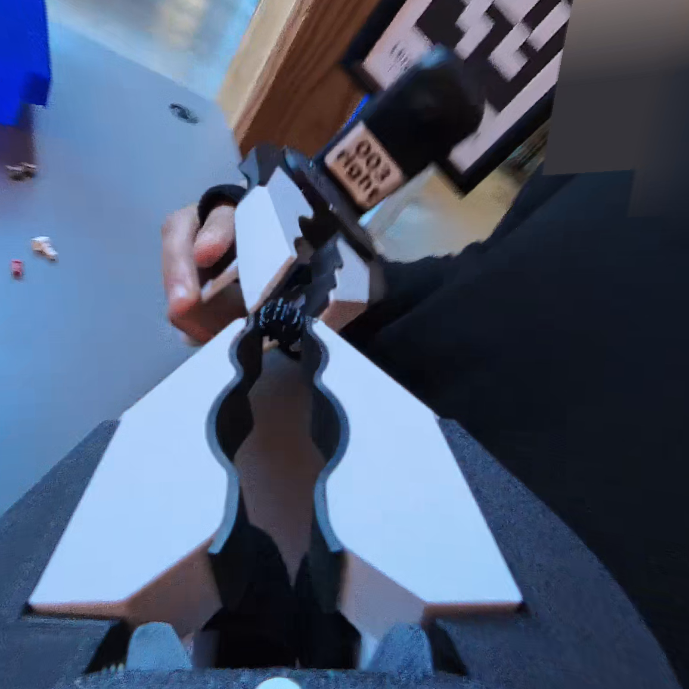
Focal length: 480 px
Prompt: Along the viewing direction, how far away is the surface at 490,509?
(A) 7.9 centimeters
(B) 3.7 centimeters
(C) 16.8 centimeters
Response: (A) 7.9 centimeters

Prompt: Along the viewing direction, how far away is the surface at 88,582?
(A) 6.0 centimeters
(B) 58.7 centimeters
(C) 27.4 centimeters
(D) 12.8 centimeters
Response: (A) 6.0 centimeters

Prompt: Along the viewing direction, how far away is the surface at 604,433?
(A) 4.3 centimeters
(B) 14.1 centimeters
(C) 25.6 centimeters
(D) 7.8 centimeters
Response: (C) 25.6 centimeters

Prompt: Along the viewing direction, how far away is the surface at 293,183?
(A) 37.9 centimeters
(B) 22.7 centimeters
(C) 63.4 centimeters
Response: (B) 22.7 centimeters

